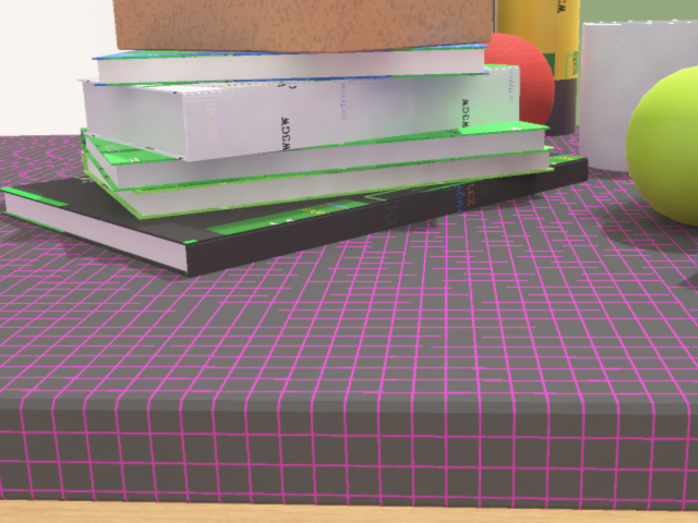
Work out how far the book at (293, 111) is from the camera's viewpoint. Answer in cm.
39.0 centimetres.
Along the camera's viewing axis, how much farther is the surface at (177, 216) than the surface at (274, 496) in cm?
14.7 centimetres.
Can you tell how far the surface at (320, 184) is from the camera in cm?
40.6 centimetres.
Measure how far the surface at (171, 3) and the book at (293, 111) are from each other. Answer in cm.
10.2 centimetres.
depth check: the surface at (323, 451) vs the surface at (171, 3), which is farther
The surface at (171, 3).
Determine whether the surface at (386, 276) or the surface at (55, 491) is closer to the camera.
The surface at (55, 491).
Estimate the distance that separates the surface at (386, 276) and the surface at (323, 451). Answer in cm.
11.2 centimetres.
